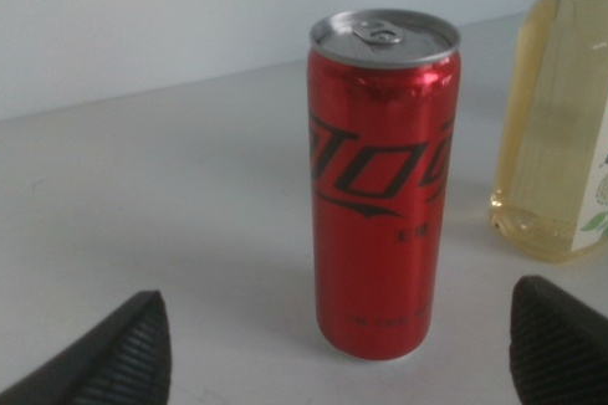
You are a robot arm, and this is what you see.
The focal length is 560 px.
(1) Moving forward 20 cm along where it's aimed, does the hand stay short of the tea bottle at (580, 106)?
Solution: no
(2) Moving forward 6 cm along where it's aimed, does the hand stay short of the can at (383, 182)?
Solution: yes
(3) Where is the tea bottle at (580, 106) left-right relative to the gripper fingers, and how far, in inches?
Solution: right by 4.7 in
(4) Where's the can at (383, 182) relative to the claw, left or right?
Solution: right
